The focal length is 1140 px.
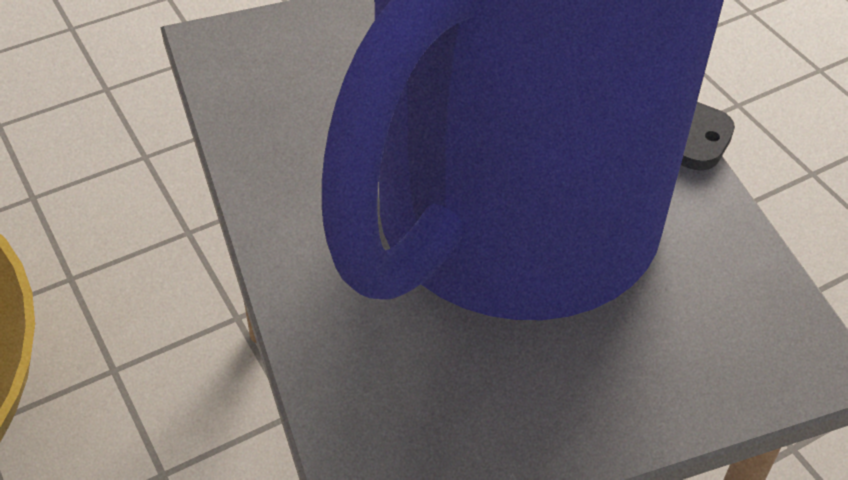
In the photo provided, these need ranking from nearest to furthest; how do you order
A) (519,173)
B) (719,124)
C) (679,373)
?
(519,173)
(679,373)
(719,124)

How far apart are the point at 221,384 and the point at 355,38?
0.15 meters

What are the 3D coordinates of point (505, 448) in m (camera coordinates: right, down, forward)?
(0.017, 0.044, 0.241)

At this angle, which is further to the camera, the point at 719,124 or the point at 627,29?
the point at 719,124

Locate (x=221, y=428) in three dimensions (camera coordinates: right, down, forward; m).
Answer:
(-0.071, 0.066, 0.399)

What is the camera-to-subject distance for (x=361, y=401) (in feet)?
0.81

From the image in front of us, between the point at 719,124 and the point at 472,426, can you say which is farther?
the point at 719,124

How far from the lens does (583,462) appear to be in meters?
0.24

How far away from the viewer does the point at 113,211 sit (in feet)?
1.52

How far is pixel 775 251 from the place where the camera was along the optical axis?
0.28 meters

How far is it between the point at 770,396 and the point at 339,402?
95 mm

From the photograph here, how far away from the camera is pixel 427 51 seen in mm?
214

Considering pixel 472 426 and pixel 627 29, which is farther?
pixel 472 426

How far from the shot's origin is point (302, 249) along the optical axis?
10.86 inches

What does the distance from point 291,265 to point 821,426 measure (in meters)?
0.13

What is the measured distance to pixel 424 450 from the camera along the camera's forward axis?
0.788 feet

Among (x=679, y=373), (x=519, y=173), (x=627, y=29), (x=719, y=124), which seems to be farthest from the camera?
(x=719, y=124)

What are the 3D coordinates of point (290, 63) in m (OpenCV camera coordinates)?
(-0.038, -0.050, 0.320)

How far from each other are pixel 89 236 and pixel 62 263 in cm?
1.6

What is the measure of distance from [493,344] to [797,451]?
0.19 meters

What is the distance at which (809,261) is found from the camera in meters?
0.45

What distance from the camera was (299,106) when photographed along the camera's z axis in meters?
0.31

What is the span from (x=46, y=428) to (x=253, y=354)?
0.08m
